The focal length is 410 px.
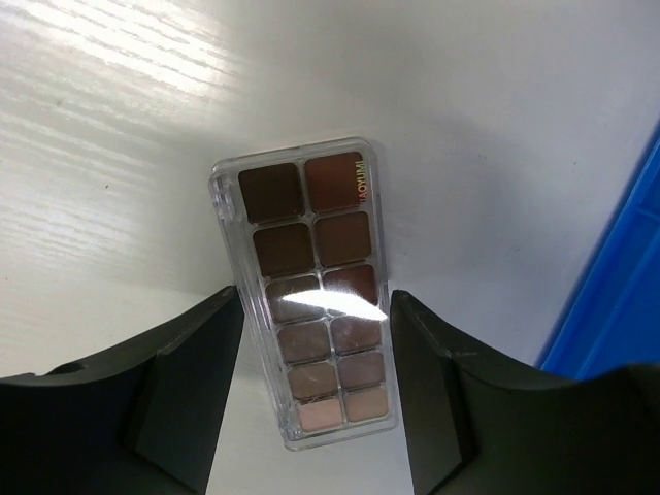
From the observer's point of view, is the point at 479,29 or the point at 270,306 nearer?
the point at 479,29

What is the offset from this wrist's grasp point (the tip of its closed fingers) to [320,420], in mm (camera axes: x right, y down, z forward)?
(2, 58, 30)

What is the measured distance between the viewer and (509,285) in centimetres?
16.7

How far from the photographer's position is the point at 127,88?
116 millimetres

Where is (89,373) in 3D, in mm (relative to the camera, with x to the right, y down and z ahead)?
(-42, 21, 70)

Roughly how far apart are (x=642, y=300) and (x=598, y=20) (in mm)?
100

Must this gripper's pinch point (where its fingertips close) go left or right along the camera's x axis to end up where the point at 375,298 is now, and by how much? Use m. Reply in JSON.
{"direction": "right", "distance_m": 0.024}

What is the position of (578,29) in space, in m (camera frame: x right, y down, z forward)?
(0.078, -0.070, 0.126)

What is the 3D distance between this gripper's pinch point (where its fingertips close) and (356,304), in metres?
0.017

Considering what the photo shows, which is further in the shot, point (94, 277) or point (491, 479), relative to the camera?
point (94, 277)

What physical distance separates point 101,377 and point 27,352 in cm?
11.5

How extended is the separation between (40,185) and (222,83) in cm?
6.5

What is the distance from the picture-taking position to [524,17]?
122 millimetres

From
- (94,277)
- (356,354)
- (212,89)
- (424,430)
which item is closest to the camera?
(424,430)

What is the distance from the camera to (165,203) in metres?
0.132

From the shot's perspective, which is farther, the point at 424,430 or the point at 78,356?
the point at 78,356

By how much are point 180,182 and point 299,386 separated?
94 mm

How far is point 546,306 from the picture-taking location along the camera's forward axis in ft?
0.575

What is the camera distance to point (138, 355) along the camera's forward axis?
83 mm

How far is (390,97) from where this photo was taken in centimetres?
12.7

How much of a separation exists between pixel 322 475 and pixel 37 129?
193mm

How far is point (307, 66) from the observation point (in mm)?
120

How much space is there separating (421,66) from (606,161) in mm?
81

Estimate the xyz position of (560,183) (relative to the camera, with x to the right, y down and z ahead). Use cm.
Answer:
(8.6, -2.5, 15.0)

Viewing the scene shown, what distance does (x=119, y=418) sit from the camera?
6.6 cm

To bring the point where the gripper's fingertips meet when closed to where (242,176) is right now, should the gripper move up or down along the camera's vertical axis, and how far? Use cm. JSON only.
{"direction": "up", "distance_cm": 4.0}

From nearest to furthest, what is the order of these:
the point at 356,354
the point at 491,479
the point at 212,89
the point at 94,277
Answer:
the point at 491,479
the point at 212,89
the point at 94,277
the point at 356,354
